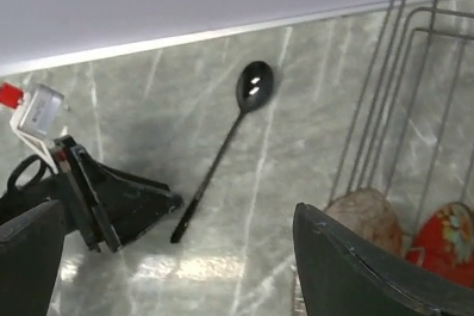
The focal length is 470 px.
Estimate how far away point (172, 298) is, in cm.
47.9
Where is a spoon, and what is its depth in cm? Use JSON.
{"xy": [256, 79], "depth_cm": 48.5}
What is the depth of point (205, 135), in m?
0.510
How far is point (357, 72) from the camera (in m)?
0.477
